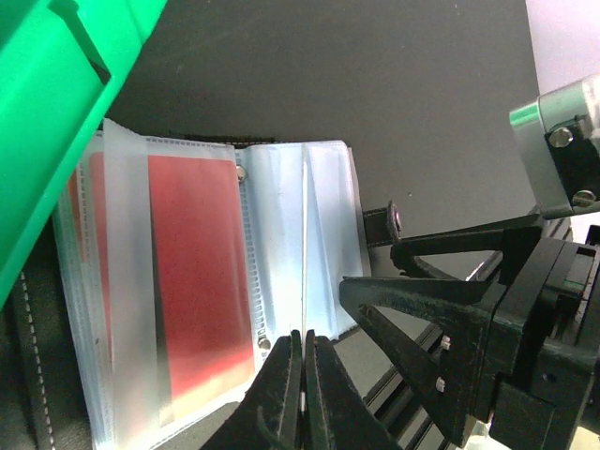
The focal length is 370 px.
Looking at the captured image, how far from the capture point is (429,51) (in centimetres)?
28.6

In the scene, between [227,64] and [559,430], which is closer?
[559,430]

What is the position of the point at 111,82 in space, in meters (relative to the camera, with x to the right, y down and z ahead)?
(-0.047, -0.037, 0.091)

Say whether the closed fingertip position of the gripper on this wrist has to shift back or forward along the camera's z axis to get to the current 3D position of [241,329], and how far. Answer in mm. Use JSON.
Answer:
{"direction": "forward", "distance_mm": 40}

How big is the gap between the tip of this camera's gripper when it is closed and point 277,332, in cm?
6.0

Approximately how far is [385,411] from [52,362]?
0.592 ft

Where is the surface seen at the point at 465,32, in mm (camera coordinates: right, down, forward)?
(154, -183, 340)

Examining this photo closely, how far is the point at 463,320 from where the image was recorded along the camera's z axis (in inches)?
4.78

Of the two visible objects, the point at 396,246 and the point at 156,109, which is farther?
the point at 396,246

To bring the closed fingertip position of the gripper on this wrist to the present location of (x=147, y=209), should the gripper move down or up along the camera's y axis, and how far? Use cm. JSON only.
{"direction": "up", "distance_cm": 3.9}

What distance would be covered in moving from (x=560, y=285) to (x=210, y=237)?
4.75 inches

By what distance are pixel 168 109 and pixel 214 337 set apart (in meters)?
0.085

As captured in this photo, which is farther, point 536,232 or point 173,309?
point 536,232

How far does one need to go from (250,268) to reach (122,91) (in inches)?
3.09

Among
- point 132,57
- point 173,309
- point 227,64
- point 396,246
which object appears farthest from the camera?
point 396,246

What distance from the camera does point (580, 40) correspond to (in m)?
0.511

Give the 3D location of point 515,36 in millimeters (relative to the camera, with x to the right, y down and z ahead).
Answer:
(265, -237, 449)

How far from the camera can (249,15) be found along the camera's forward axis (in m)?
0.166

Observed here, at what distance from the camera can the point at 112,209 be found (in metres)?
0.102

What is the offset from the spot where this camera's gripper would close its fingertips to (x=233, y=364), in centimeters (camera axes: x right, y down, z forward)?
(-2.5, 1.6, 3.7)

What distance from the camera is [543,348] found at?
0.104 meters

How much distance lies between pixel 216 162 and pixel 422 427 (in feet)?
0.729

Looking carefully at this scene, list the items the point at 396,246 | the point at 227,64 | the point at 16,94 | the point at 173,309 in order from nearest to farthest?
the point at 16,94
the point at 173,309
the point at 227,64
the point at 396,246

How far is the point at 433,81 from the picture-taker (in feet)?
0.946

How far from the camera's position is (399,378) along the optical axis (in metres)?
0.229

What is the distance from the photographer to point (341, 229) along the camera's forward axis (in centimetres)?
18.2

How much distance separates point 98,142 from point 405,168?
19.7 centimetres
